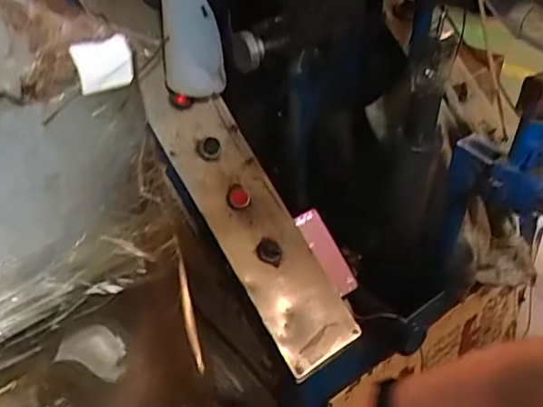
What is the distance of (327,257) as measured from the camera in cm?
91.4

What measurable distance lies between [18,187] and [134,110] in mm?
75

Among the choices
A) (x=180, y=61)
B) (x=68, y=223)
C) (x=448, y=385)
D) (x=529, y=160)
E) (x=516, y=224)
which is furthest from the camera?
(x=516, y=224)

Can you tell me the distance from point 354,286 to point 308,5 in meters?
0.451

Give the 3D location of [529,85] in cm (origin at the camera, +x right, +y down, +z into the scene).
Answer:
(30.4, -13.9, 63.1)

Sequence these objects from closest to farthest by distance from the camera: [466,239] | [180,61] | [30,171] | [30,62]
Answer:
[30,62]
[30,171]
[180,61]
[466,239]

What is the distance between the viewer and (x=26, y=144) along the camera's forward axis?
0.287 metres

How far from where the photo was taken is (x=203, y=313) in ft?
3.020

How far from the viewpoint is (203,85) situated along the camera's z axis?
780mm

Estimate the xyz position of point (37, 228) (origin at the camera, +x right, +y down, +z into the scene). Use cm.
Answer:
(-13.4, 1.4, 32.1)

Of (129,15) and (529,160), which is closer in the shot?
(529,160)

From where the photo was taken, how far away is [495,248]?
3.307 feet

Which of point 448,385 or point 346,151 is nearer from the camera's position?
point 448,385

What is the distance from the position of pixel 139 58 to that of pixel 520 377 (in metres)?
0.676

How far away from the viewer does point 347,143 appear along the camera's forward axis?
959 millimetres

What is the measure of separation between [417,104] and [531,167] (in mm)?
292

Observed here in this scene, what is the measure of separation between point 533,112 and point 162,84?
49.8cm

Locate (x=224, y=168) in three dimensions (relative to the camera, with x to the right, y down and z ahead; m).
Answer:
(-0.071, -0.053, 0.828)

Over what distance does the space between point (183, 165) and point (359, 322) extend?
36.2 cm

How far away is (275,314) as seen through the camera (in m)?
0.780

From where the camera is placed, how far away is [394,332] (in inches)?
33.12

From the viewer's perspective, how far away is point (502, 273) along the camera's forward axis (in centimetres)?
98.1

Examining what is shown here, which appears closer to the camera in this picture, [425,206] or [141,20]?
[141,20]
